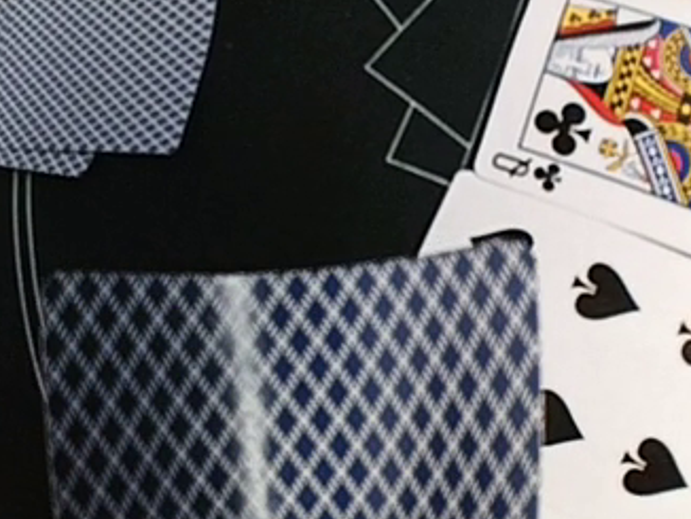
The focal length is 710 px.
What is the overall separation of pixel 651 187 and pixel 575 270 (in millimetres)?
26

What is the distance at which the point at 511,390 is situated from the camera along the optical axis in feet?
0.22

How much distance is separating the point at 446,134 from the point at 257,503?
0.12m

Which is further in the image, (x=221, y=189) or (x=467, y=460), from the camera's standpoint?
(x=221, y=189)

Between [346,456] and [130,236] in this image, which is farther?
[130,236]

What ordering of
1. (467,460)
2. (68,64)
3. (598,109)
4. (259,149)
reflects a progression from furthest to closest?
(68,64) > (259,149) > (598,109) > (467,460)

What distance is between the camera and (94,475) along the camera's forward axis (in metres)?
0.07

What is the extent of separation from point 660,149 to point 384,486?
4.51 inches

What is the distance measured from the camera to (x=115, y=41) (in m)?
0.20

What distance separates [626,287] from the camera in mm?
147

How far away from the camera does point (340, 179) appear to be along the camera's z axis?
0.571 ft

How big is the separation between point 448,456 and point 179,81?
0.15m

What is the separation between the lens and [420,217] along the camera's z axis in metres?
0.17

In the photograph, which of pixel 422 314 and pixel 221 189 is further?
pixel 221 189

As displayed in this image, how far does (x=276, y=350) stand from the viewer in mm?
74

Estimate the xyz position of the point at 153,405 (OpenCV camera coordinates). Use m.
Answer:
(-0.020, 0.016, 0.073)

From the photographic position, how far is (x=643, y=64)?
0.15 meters

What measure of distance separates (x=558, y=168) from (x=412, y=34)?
0.05 metres

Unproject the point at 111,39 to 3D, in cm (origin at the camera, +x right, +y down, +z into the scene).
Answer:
(-7.1, -6.9, 20.5)

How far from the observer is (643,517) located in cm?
13.8

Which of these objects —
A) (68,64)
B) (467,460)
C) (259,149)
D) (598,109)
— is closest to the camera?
(467,460)

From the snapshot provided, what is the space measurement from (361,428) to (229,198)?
122 mm

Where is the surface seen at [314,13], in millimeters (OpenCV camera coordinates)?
(-8, -66, 183)
